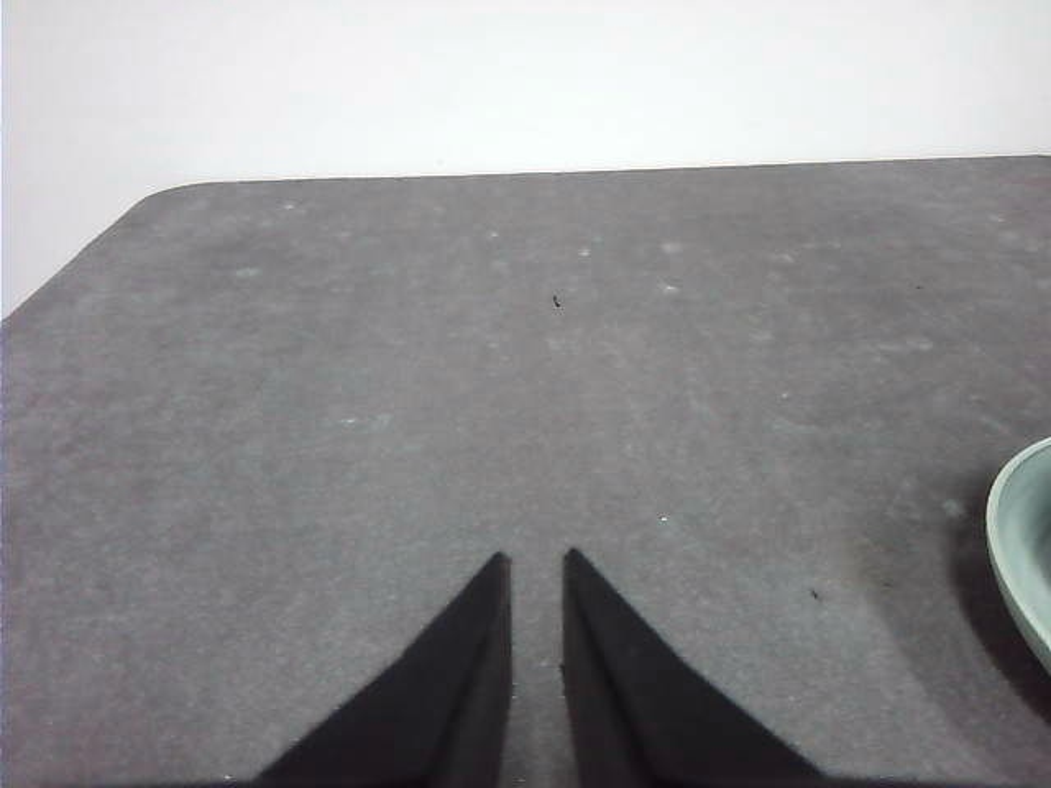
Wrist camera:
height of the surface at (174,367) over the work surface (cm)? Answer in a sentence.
The surface at (174,367) is 0.0cm above the work surface.
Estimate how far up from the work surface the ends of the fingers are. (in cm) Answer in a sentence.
The tool tip's height over the work surface is 11.6cm.
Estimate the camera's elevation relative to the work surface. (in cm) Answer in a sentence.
The camera is 20.8cm above the work surface.
